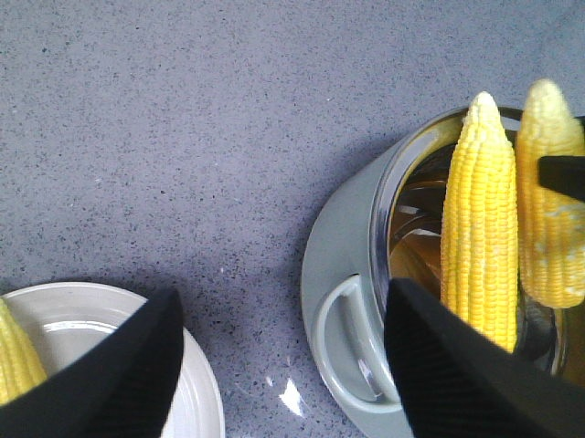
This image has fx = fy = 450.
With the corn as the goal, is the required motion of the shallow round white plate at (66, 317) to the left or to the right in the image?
right
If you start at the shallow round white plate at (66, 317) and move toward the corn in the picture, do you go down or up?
up
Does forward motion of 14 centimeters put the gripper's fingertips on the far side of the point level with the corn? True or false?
false
